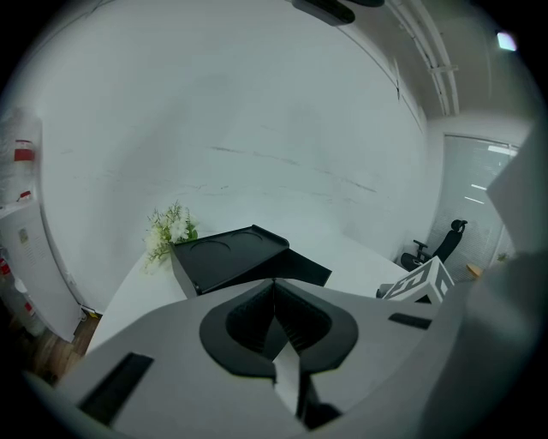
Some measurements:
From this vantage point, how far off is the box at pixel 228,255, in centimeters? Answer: 23.9
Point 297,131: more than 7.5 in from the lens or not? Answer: yep
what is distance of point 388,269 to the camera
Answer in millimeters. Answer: 417
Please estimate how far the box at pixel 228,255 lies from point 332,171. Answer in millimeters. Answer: 588
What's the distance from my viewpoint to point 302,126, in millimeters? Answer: 460
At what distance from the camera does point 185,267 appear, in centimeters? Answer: 17.2
